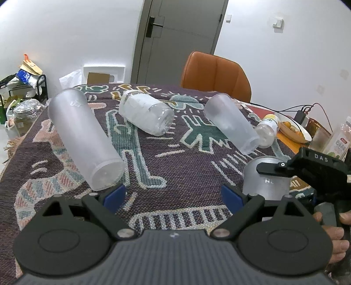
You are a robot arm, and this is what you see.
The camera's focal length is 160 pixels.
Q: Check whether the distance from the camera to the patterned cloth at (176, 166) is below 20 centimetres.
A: no
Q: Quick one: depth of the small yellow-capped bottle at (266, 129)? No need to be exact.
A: I'd estimate 35 centimetres.
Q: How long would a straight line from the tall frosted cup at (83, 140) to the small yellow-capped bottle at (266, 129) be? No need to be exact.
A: Best guess: 38 centimetres.
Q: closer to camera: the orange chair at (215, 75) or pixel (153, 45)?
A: The orange chair at (215, 75), by the look of it.
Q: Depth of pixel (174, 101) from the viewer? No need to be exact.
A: It's roughly 48 centimetres from the lens.
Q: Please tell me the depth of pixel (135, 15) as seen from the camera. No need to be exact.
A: The camera is 116 centimetres from pixel (135, 15).
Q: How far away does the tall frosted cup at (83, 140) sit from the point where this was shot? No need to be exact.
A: Looks like 19 centimetres.
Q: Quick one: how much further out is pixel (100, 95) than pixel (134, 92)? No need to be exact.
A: It's 11 centimetres deeper.
